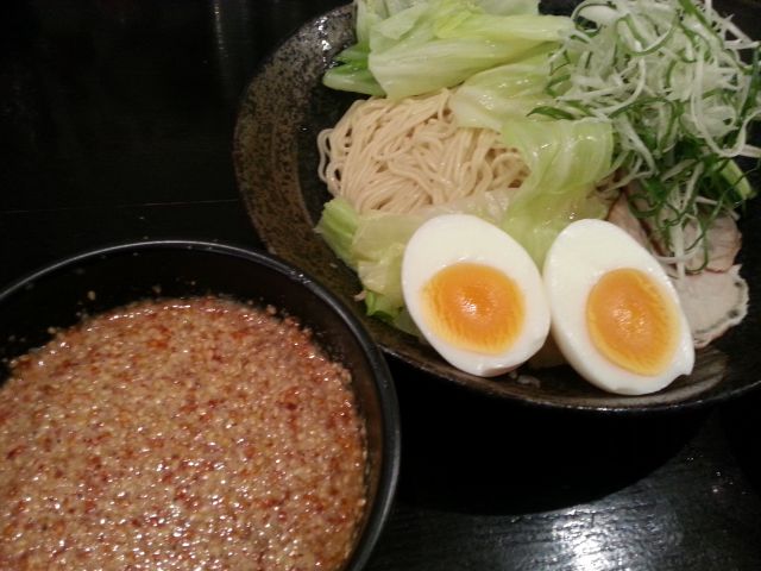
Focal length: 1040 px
the boiled egg half at <615, 311> how wide
(in cm) Just the number.

3.9

Planning a pinch grasp: is the cabbage leaf at <557, 177> narrower than the 1.8 cm finger gap?

No

Give me the range from the camera to the boiled egg half at <615, 311>. (in cm) Just the number.

31.0

Length of the boiled egg half at <615, 311> (longest side), in cm? Just the number.

5.6

In three-dimensional space, how far apart are the egg yolk at <475, 307> and the cabbage leaf at <557, 177>, in cm? Just the number.

6.0

